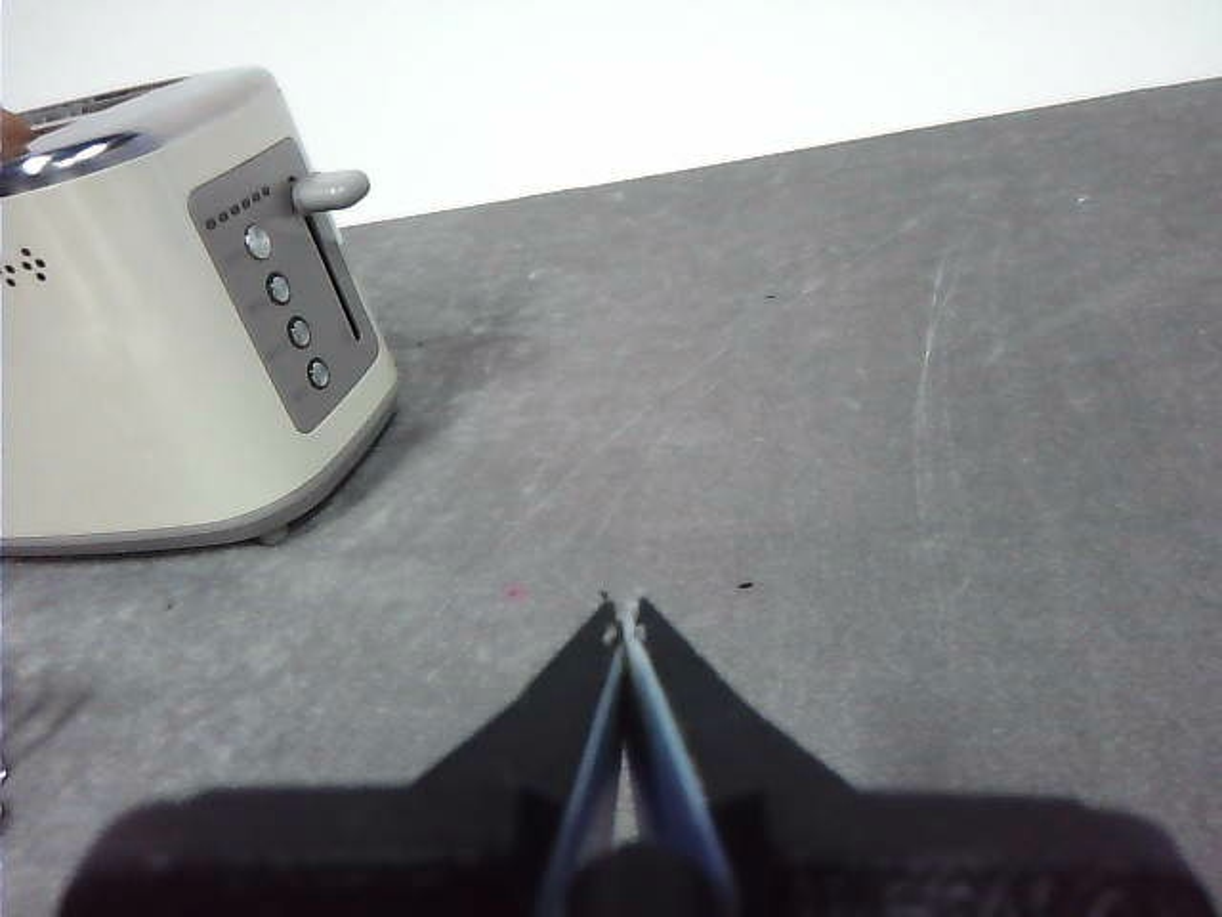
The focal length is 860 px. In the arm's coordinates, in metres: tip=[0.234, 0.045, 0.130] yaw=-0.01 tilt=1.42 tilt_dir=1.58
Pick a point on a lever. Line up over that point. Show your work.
Lever: pixel (319, 191)
Where the gripper would land: below the picture
Gap right in the picture ~ -0.129 m
Gap up in the picture ~ 0.285 m
Picture right, in the arm's axes = (cos(yaw), sin(yaw)) = (cos(-0.01), sin(-0.01)) = (1.000, -0.010)
Picture up, in the arm's axes = (-sin(yaw), cos(yaw)) = (0.010, 1.000)
Move = gap right * picture right + gap up * picture up = -0.129 * (1.000, -0.010) + 0.285 * (0.010, 1.000) = (-0.126, 0.286) m
New position = tip + move = (0.234, 0.045) + (-0.126, 0.286) = (0.108, 0.331) m
Distance to move = sqrt((-0.126)**2 + 0.286**2) = 0.313 m
Lined up before the move (within 0.02 m)? 0.313 >= 0.02, so no
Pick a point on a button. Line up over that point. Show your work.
Button: pixel (256, 237)
Where the gripper would land: below the picture
Gap right in the picture ~ -0.151 m
Gap up in the picture ~ 0.261 m
Picture right, in the arm's axes = (cos(yaw), sin(yaw)) = (cos(-0.01), sin(-0.01)) = (1.000, -0.010)
Picture up, in the arm's axes = (-sin(yaw), cos(yaw)) = (0.010, 1.000)
Move = gap right * picture right + gap up * picture up = -0.151 * (1.000, -0.010) + 0.261 * (0.010, 1.000) = (-0.148, 0.263) m
New position = tip + move = (0.234, 0.045) + (-0.148, 0.263) = (0.086, 0.308) m
Distance to move = sqrt((-0.148)**2 + 0.263**2) = 0.302 m
Lined up before the move (within 0.02 m)? 0.302 >= 0.02, so no
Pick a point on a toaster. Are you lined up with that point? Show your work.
Toaster: pixel (201, 367)
Where the gripper would land: below the picture
Gap right in the picture ~ -0.173 m
Gap up in the picture ~ 0.221 m
Picture right, in the arm's axes = (cos(yaw), sin(yaw)) = (cos(-0.01), sin(-0.01)) = (1.000, -0.010)
Picture up, in the arm's axes = (-sin(yaw), cos(yaw)) = (0.010, 1.000)
Move = gap right * picture right + gap up * picture up = -0.173 * (1.000, -0.010) + 0.221 * (0.010, 1.000) = (-0.171, 0.223) m
New position = tip + move = (0.234, 0.045) + (-0.171, 0.223) = (0.063, 0.268) m
Distance to move = sqrt((-0.171)**2 + 0.223**2) = 0.281 m
Lined up (within 0.02 m)? 0.281 >= 0.02, so no
